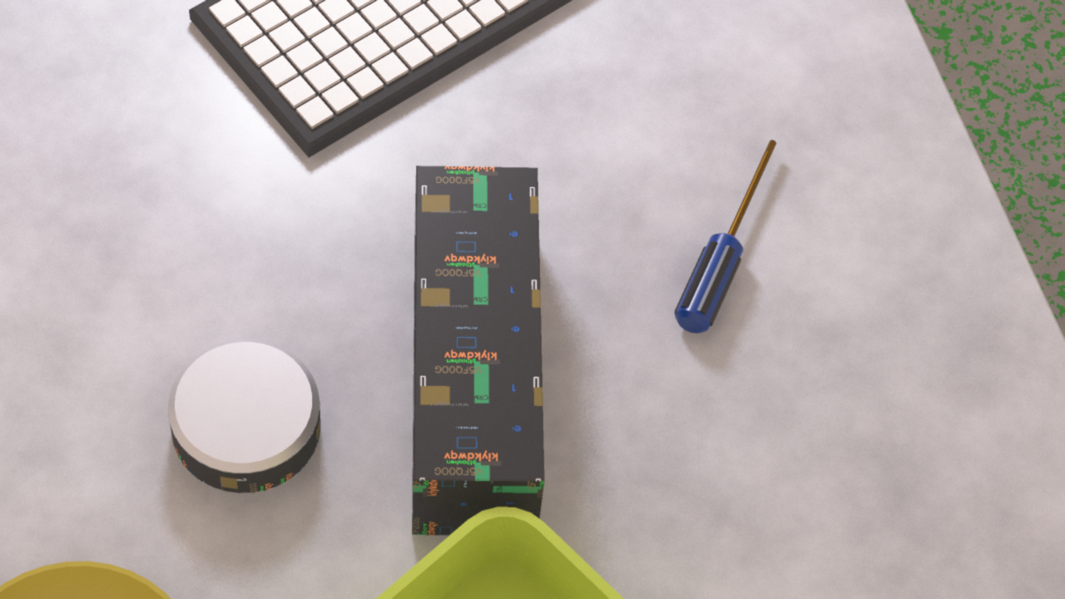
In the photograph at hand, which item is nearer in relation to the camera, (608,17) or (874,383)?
(874,383)

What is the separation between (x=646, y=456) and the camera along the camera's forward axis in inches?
54.68

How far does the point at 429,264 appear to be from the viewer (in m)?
1.362

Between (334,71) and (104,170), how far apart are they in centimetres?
15.4

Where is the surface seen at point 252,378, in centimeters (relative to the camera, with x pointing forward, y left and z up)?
(136.1, 15.8, -4.4)

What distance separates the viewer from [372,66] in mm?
1498

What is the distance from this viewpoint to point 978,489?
1390 millimetres

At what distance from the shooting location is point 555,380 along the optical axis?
1.411m

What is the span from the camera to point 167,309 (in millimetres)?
1421

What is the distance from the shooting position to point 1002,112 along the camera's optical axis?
2.675 m

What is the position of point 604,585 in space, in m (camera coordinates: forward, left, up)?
(1.279, -0.038, -0.152)

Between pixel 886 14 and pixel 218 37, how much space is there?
43.0cm

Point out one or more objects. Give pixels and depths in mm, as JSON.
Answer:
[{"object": "box", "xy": [476, 345], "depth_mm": 1337}]

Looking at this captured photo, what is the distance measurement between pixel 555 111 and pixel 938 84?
247mm

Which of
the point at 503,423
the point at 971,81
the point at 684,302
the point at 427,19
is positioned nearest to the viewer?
the point at 503,423

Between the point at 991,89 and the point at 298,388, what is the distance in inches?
59.31

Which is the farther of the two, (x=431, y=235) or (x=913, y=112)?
(x=913, y=112)

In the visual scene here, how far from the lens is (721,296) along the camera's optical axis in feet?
4.683
